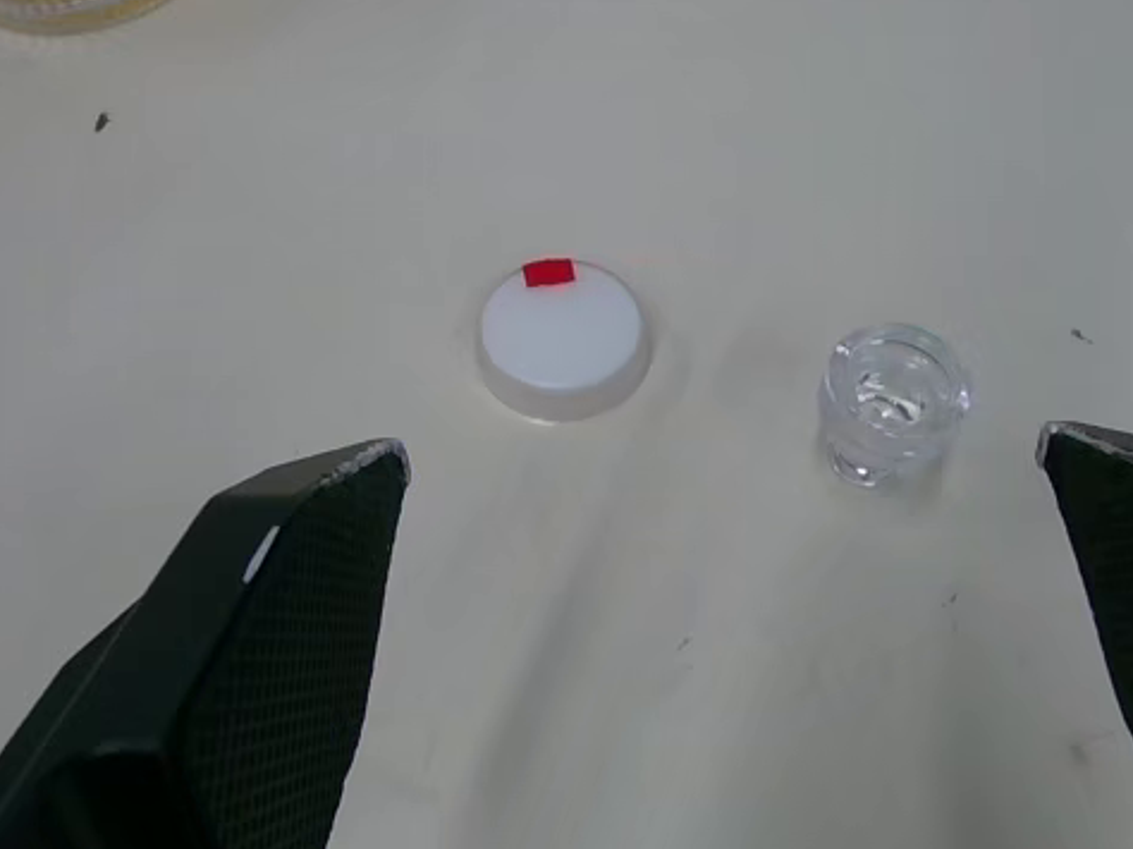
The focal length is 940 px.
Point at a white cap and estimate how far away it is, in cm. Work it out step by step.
Location: (565, 347)
Edge pixels: (479, 339), (648, 339)
Span in the image = 648 - 479 = 169 px
Real span: about 3.7 cm
Distance from the camera = focal length * real span / span in the image = 940 * 3.7 / 169 = 20.6 cm
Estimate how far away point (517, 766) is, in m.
0.16
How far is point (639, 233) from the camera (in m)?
0.24
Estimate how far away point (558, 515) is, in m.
0.19
